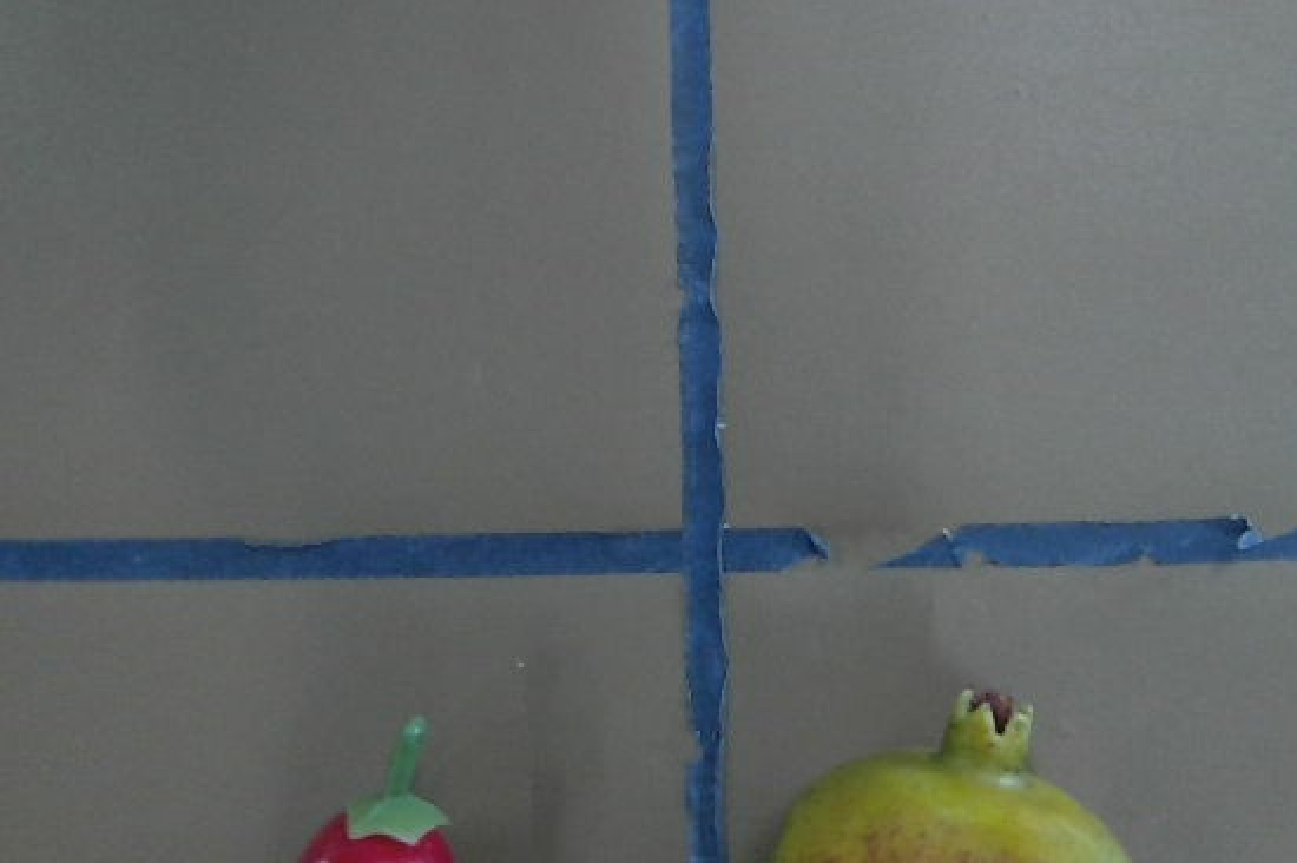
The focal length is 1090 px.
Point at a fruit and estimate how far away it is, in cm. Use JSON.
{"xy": [946, 852], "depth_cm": 18.6}
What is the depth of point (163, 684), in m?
0.256
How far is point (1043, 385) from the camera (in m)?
0.254
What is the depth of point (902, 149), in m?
0.262
